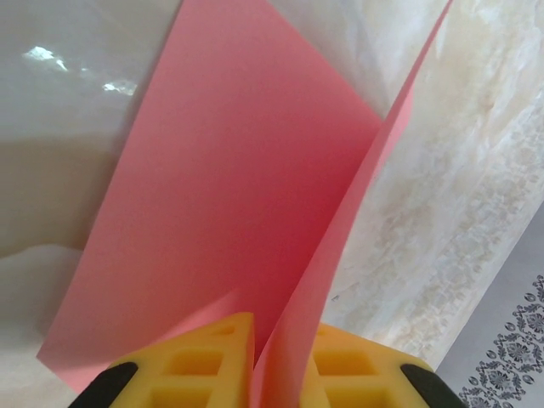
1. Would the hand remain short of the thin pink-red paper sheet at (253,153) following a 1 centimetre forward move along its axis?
yep
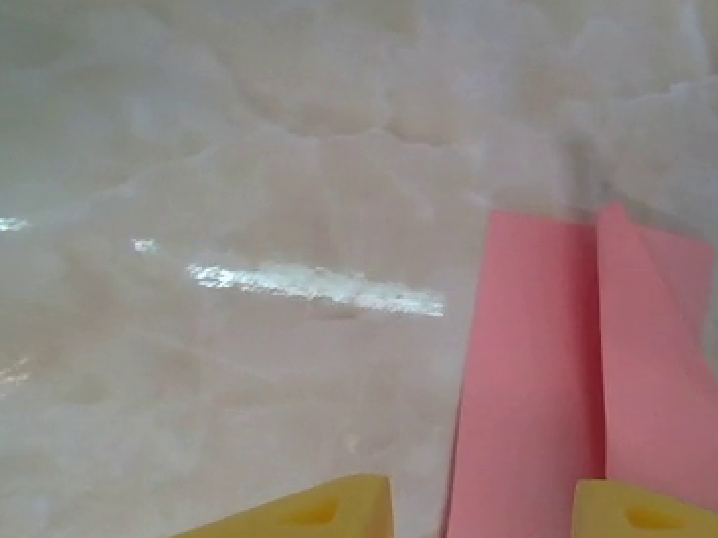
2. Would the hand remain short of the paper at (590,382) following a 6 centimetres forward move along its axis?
yep
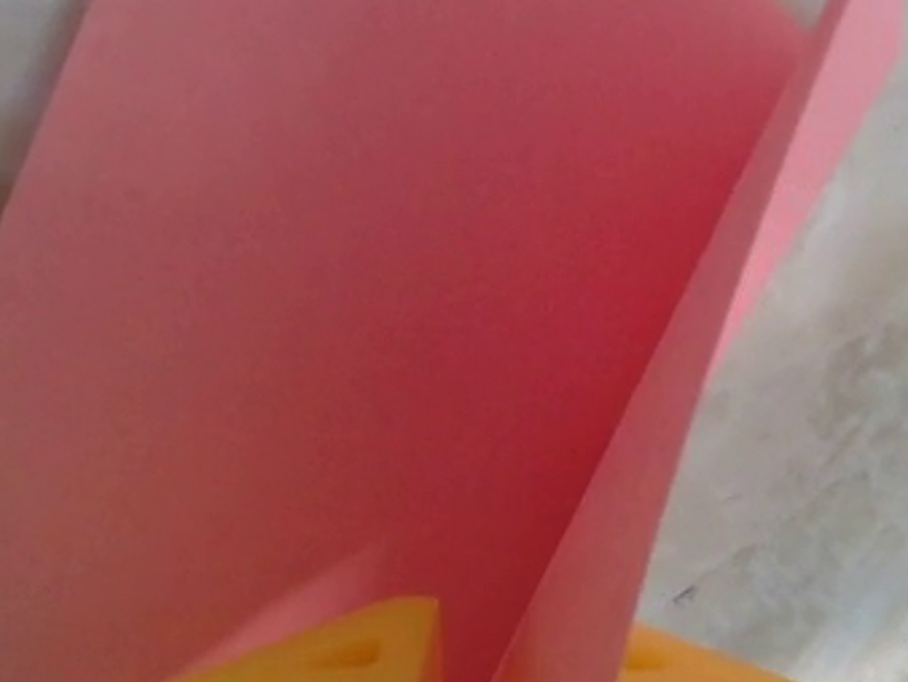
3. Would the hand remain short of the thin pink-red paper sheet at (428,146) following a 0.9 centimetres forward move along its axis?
yep
